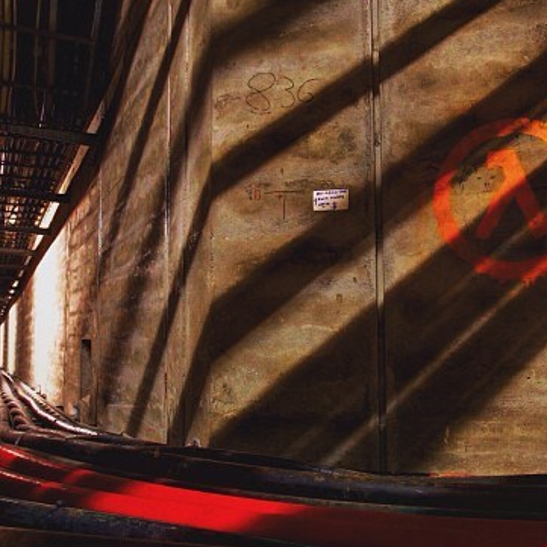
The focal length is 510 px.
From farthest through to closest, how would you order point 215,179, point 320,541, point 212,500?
1. point 215,179
2. point 212,500
3. point 320,541

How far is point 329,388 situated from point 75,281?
6.10 m

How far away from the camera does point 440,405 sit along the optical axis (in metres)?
3.17

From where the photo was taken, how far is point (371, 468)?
3268mm

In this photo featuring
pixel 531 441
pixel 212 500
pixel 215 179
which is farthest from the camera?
pixel 215 179

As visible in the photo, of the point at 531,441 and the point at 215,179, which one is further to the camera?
the point at 215,179

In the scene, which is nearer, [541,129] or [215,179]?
[541,129]

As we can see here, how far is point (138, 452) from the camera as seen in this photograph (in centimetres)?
265

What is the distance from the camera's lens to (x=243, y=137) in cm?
363

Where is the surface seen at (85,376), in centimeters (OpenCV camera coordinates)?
(-245, 136, 711)

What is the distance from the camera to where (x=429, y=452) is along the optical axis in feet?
10.3

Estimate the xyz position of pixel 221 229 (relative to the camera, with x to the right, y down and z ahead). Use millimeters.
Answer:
(-348, -317, 3638)

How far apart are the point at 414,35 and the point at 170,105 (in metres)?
2.24

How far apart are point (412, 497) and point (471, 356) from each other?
4.52 feet

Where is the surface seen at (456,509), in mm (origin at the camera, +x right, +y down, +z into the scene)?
(689, 879, 1852)

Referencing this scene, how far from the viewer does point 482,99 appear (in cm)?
318

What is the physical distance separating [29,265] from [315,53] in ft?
49.6

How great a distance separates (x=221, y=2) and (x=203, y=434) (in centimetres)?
311

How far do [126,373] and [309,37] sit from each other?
364cm

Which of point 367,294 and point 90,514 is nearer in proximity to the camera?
point 90,514

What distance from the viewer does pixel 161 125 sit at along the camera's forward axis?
4.75 metres

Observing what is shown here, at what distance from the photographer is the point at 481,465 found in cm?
308

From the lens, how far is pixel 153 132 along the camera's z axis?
4.94m
